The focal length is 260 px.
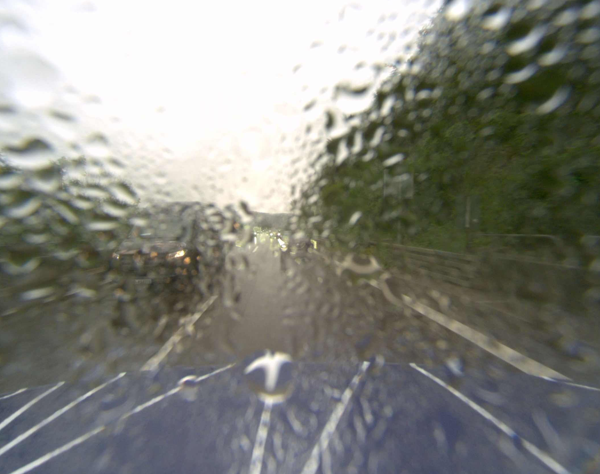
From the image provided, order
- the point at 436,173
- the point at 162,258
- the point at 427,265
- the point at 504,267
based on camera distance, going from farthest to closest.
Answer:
the point at 436,173
the point at 427,265
the point at 162,258
the point at 504,267

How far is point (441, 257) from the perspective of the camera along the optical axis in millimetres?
7374

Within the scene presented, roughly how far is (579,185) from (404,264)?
608 centimetres

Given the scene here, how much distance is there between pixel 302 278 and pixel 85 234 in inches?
969

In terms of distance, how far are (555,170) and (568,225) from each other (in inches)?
71.3

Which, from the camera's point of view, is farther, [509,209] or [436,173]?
[436,173]

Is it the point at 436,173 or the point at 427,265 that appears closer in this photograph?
the point at 427,265

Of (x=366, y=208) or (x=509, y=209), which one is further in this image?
(x=366, y=208)

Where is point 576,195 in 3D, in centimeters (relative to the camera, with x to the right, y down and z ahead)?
(850, -129, 883)

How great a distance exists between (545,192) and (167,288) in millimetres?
12095

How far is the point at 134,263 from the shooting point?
5905 mm

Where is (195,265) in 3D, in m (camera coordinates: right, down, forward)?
(-2.96, 0.78, 7.05)

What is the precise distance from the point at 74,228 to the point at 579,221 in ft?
101

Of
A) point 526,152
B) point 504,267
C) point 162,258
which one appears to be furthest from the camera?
point 526,152

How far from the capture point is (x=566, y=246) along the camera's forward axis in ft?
30.0

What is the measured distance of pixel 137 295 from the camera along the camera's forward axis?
6455 millimetres

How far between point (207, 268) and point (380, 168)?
20.7 metres

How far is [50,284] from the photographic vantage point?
7.41 m

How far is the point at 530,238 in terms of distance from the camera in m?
9.29

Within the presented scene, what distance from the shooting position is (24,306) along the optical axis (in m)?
5.75

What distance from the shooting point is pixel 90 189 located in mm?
26276

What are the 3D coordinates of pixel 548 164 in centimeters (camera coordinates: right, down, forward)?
(843, -250, 964)

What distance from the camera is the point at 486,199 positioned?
35.2 feet
